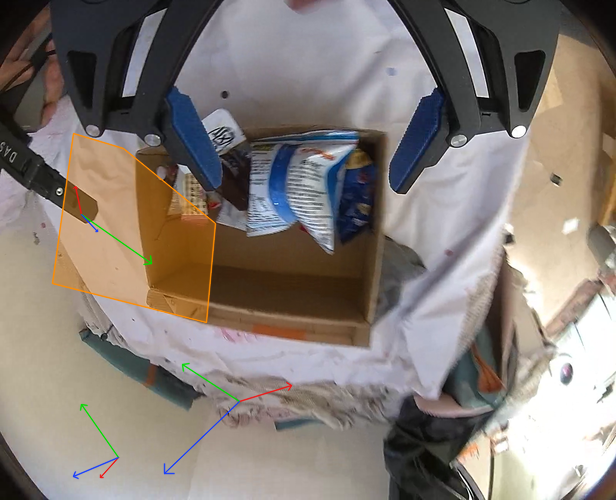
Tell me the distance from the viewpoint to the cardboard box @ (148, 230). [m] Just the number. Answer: 0.261
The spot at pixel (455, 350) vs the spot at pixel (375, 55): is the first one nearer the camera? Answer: No
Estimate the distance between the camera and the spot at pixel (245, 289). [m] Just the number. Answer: 0.289
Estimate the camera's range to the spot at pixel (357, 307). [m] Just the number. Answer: 0.254
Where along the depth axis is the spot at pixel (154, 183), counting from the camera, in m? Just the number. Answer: 0.261
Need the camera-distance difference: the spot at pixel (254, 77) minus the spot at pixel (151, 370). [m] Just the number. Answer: -0.815
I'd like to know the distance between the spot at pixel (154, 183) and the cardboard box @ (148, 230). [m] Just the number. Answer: 0.064
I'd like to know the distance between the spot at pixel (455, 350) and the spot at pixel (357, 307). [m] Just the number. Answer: 0.328
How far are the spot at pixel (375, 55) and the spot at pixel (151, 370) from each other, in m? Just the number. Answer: 1.572
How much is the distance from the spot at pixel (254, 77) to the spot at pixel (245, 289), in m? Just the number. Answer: 0.264
